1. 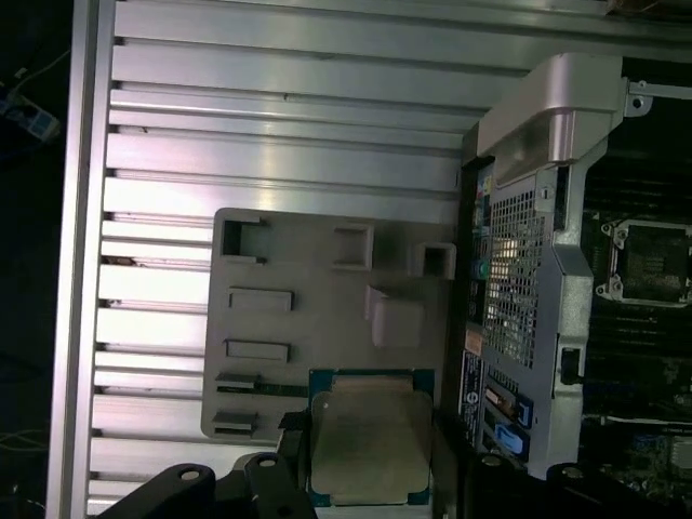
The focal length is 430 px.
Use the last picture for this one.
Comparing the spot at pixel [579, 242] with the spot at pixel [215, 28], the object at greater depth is the spot at pixel [215, 28].
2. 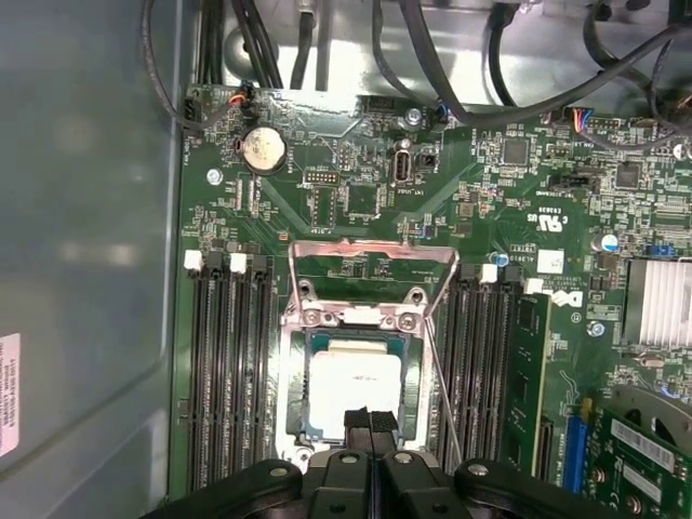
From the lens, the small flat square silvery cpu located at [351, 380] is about 20.8 centimeters away.
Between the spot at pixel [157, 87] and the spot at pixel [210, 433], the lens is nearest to the spot at pixel [157, 87].
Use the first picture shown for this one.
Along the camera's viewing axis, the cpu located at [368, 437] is 14.6 centimeters out.
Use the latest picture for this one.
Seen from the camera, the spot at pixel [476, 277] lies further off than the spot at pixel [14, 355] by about 10.1 centimeters.
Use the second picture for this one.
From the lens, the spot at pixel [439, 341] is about 21.5 centimeters away.
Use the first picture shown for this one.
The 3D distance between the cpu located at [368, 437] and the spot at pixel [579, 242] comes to 17.3 centimeters.
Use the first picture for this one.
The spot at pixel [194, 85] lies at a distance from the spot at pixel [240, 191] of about 10.5 centimeters.
